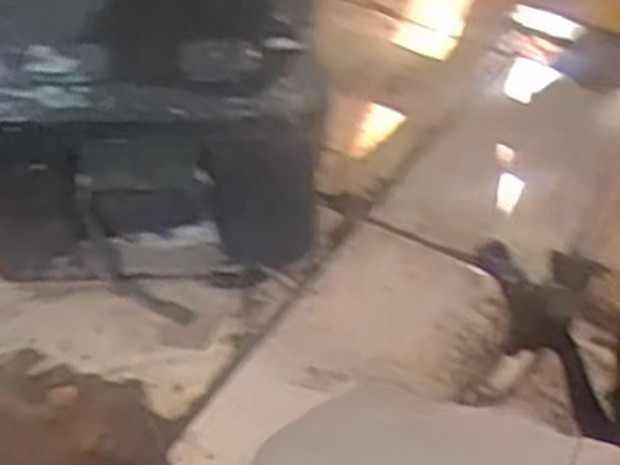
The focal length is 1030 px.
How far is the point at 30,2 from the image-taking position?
1097 mm

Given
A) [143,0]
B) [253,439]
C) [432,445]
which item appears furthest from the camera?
[143,0]

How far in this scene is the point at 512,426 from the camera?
0.377 meters

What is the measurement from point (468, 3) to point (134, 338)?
0.697 meters

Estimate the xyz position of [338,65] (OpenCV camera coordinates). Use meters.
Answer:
(0.038, -0.224, 1.373)

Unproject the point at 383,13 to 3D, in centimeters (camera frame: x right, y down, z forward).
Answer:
(10.6, -31.4, 146.7)

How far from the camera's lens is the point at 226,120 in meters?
0.989

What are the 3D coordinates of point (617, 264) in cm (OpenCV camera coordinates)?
(34.1, 3.5, 115.0)

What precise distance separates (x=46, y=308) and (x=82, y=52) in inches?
10.74

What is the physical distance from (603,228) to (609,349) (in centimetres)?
14.8

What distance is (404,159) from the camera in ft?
4.274

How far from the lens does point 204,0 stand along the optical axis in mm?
1136

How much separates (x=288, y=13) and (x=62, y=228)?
32.5cm

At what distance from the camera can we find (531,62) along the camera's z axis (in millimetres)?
1428

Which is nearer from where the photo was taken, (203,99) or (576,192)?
(203,99)

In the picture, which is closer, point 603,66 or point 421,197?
point 421,197

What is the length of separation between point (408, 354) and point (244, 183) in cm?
24.4

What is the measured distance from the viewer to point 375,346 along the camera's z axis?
1068 mm

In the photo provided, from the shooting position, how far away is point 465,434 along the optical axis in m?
0.369

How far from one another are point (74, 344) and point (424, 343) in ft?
1.176

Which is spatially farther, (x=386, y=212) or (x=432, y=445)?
(x=386, y=212)

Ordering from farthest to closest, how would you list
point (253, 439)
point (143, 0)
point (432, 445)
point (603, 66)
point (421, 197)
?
point (603, 66)
point (421, 197)
point (143, 0)
point (253, 439)
point (432, 445)

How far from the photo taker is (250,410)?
3.285 feet
